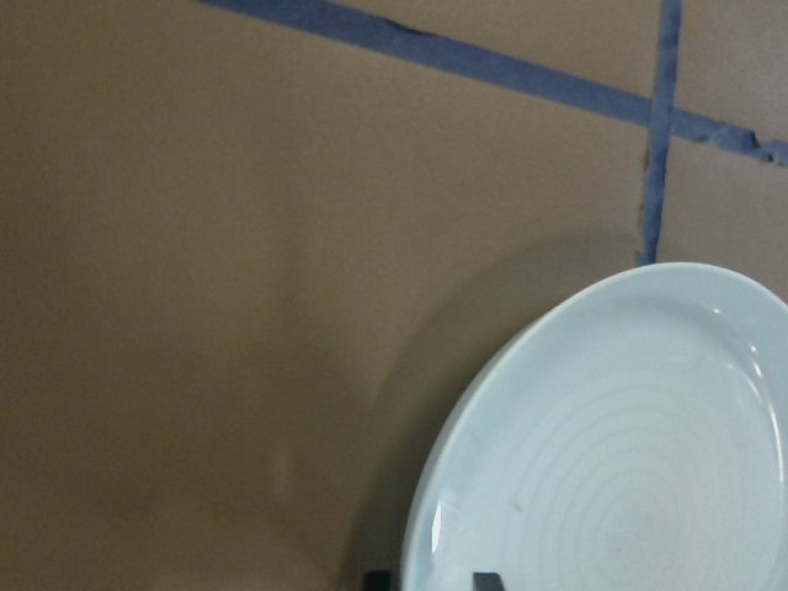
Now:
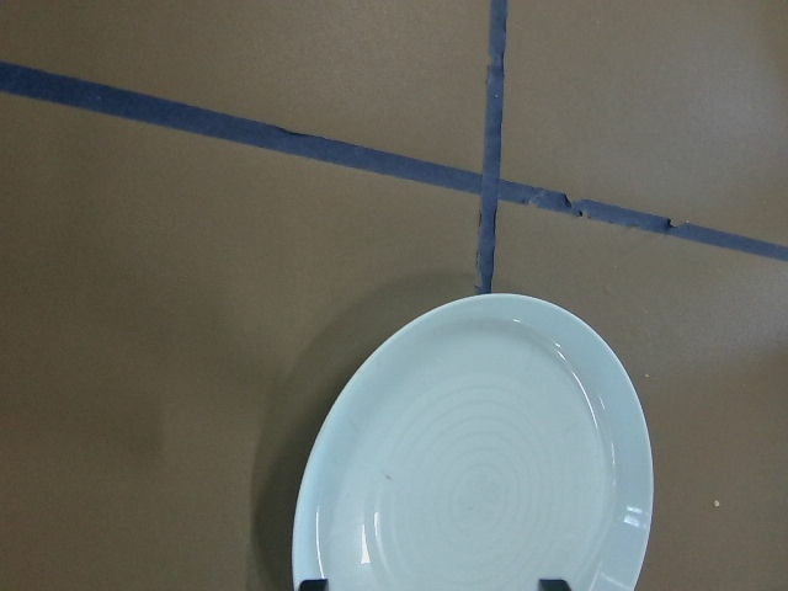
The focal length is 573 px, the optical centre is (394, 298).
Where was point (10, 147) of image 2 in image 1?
[18, 32]
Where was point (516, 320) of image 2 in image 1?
[692, 300]
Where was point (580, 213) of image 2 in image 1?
[770, 158]
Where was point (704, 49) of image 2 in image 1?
out of view
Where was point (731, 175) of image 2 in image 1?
out of view
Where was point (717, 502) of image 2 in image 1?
out of view
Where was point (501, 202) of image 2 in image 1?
[674, 139]
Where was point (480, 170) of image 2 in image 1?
[650, 94]
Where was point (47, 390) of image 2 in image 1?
[71, 383]
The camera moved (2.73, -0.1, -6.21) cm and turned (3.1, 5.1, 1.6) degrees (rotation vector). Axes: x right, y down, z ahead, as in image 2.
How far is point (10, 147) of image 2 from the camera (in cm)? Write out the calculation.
In image 1: (18, 32)
Lens distortion: small
Corrected for the turn = (18, 32) rotated by (-3.1, -5.1, -1.6) degrees = (-57, 64)
Parallax in y = 64 - 147 = -83 px
Pixels from centre = 64 - 298 = -234 px
Depth = (focal length * move down - pixels from centre * move ahead) / parallax = (573 * (-0.1) - (-234) * (-6.21)) / (-83) = (-57.3 - 1453.14) / (-83) = -1510.44 / (-83) = 18.2 cm
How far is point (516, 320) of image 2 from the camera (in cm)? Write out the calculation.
In image 1: (692, 300)
Lens distortion: small
Corrected for the turn = (692, 300) rotated by (-3.1, -5.1, -1.6) degrees = (631, 323)
Parallax in x = 631 - 516 = 115 px
Pixels from centre = 631 - 394 = 237 px
Depth = (focal length * move right - pixels from centre * move ahead) / parallax = (573 * 2.73 - 237 * (-6.21)) / 115 = (1564.29 - (-1471.77)) / 115 = 3036.06 / 115 = 26.4 cm
